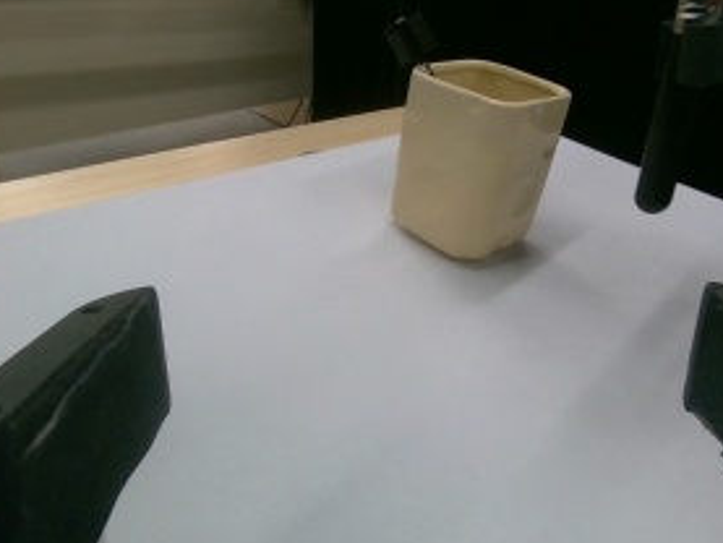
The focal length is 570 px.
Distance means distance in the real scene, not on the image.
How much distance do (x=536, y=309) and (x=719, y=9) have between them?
17.7cm

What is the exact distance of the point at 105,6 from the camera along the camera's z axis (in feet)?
4.441

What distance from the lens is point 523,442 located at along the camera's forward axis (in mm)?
255

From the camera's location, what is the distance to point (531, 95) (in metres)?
0.371

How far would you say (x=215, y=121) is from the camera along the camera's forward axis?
174.2cm

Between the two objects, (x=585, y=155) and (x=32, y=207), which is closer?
(x=32, y=207)

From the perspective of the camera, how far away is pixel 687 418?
0.279 m

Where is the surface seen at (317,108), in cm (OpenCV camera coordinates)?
(-11.7, -43.1, 150.0)

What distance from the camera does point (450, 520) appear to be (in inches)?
8.58

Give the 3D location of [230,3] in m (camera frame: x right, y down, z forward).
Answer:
(-0.361, -0.741, 1.570)

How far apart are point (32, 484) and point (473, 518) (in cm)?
19.3

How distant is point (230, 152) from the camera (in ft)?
1.707

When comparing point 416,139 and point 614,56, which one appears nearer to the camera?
point 416,139

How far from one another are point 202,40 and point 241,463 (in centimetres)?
156.4

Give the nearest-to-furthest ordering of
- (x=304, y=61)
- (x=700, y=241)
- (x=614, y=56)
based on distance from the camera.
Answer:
(x=700, y=241) → (x=614, y=56) → (x=304, y=61)

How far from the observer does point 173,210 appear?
1.268 feet

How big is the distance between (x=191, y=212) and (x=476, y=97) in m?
0.202

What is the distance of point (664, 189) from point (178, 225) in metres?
0.283

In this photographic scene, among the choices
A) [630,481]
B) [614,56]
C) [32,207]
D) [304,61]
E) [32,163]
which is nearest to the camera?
[630,481]

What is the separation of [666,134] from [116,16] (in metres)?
1.452

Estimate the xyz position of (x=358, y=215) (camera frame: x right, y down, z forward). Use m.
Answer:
(-0.002, -0.040, 0.410)

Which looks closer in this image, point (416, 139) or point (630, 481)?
point (630, 481)

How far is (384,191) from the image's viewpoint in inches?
17.63
